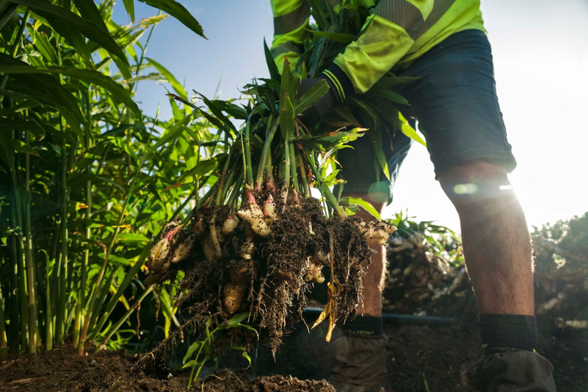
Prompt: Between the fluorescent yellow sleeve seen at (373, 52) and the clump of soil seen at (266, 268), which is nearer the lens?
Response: clump of soil

